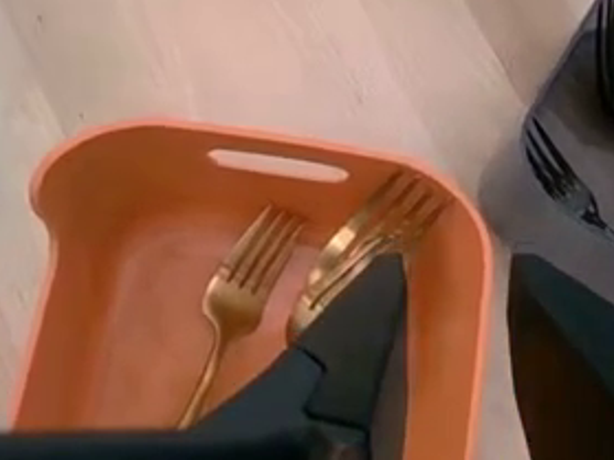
The distance between the lens and the surface at x=542, y=322 is 0.09 m.
Measured from the camera, the closer of the surface at x=511, y=16 and the orange bin at x=240, y=148 is the orange bin at x=240, y=148.
Comparing the surface at x=78, y=291 and the surface at x=108, y=71, the smaller distance from the camera belongs to the surface at x=78, y=291.
The straight-line distance between the surface at x=38, y=150 and the orange bin at x=240, y=148 is 0.11 m.
